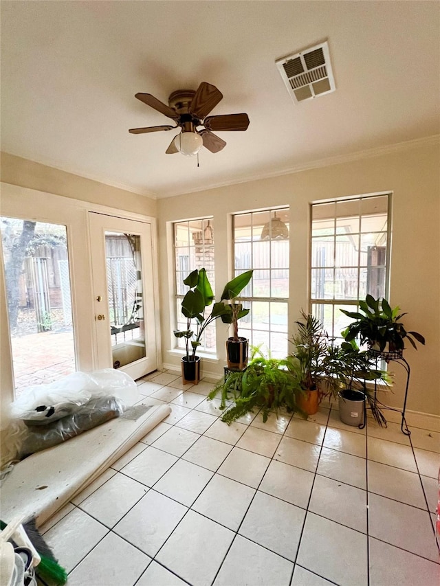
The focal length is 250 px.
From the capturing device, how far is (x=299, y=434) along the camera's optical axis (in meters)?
2.18

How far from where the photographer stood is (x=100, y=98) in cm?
154

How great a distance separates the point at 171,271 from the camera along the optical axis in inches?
144

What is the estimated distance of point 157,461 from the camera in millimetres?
1896

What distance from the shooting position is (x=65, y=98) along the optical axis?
60.5 inches

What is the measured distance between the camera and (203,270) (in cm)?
310

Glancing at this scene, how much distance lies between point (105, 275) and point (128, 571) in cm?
249

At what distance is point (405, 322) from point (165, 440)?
8.05 feet

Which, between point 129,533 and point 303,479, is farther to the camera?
point 303,479

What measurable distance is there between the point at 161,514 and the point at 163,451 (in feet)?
1.78

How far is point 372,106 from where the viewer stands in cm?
168

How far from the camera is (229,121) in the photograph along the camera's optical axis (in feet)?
5.04

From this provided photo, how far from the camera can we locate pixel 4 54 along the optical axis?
1212 mm

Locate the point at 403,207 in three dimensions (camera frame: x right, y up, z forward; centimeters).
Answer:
(169, 78, 226)

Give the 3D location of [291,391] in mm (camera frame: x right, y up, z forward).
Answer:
(714, -993, 2459)

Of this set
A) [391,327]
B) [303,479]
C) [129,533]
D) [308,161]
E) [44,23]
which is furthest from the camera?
[308,161]

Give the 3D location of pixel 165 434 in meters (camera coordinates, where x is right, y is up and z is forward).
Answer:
(-0.49, -1.28, 2.21)

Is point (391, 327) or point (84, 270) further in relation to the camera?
point (84, 270)

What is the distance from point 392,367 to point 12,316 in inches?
140

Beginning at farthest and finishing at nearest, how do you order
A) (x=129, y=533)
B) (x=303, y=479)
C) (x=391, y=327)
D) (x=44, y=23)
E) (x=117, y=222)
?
(x=117, y=222) → (x=391, y=327) → (x=303, y=479) → (x=129, y=533) → (x=44, y=23)

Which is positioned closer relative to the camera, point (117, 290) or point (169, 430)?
point (169, 430)

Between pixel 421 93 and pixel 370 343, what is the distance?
180 cm

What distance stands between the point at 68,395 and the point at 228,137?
267 centimetres
